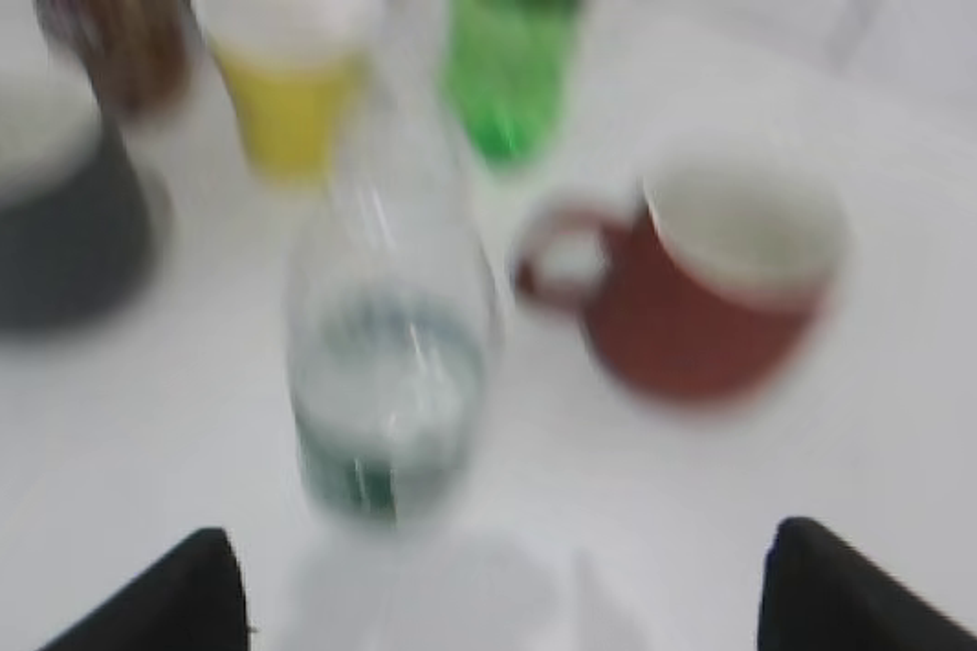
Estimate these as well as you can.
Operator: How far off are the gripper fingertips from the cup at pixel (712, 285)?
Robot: 0.168 meters.
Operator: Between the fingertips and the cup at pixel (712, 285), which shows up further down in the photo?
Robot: The fingertips.
